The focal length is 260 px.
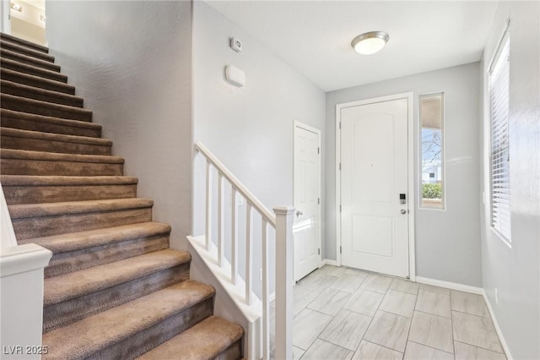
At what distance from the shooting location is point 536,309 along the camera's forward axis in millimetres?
1323

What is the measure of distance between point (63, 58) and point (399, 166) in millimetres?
4584

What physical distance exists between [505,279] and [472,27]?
2193mm

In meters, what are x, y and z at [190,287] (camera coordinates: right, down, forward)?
(-0.56, 0.76, 1.83)

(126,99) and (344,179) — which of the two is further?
(344,179)

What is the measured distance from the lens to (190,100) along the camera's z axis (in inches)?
80.3

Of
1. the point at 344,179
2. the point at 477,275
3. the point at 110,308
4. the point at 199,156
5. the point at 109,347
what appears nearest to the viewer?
the point at 109,347

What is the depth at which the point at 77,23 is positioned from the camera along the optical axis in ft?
10.2

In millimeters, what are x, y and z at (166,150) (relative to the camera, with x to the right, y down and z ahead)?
(-869, -252, 2188)

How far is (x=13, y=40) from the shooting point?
11.2 ft

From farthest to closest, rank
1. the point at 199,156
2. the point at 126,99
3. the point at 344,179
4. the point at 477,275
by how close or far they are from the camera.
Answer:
the point at 344,179 → the point at 477,275 → the point at 126,99 → the point at 199,156

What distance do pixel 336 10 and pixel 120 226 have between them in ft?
8.13

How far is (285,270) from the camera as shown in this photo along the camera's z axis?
1.63 m

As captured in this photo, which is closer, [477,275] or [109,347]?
[109,347]

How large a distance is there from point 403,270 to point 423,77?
253cm

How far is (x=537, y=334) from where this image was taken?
131cm

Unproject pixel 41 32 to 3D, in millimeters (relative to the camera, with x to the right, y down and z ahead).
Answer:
(-4295, -2770, 4895)

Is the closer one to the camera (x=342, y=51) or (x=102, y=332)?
(x=102, y=332)

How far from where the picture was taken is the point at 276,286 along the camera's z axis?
1666 mm

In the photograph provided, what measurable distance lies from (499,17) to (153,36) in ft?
9.34

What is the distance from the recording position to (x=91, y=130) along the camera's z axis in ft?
9.11

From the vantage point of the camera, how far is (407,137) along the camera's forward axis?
11.3ft

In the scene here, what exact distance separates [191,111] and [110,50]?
1463 mm
